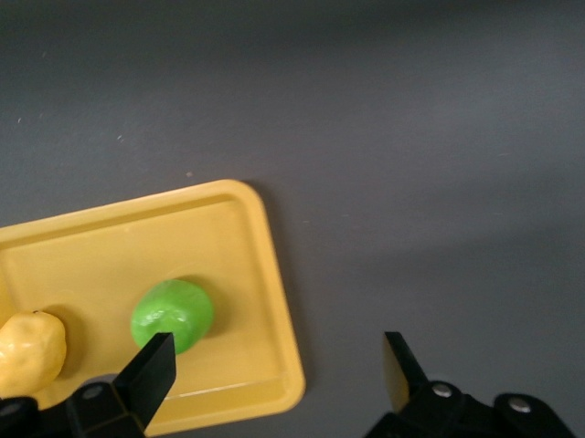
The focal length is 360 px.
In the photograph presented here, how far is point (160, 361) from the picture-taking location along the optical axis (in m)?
0.14

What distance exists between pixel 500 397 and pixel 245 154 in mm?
316

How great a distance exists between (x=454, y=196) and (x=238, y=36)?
27.9 centimetres

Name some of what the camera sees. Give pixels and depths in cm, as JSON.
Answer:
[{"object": "apple", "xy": [172, 315], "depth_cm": 33.1}, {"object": "potato", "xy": [32, 350], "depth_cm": 35.5}]

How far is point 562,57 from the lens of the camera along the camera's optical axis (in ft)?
1.17

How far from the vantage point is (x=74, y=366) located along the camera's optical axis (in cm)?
40.9

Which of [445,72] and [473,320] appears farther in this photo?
[473,320]

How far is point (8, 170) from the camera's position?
37.4 cm

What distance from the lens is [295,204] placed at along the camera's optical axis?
1.245 feet

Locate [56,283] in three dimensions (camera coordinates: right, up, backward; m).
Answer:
(-0.268, -0.071, -0.393)

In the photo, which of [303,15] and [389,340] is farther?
[303,15]

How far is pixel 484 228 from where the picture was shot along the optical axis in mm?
384

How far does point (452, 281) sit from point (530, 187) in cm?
13.1

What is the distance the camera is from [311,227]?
38.3 cm

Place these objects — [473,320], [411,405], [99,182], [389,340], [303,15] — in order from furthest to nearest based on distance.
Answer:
[473,320], [99,182], [303,15], [389,340], [411,405]

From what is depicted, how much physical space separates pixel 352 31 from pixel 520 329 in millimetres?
379

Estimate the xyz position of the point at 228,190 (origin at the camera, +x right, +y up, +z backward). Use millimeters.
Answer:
(-65, 30, -349)

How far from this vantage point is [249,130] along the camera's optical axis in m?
0.37
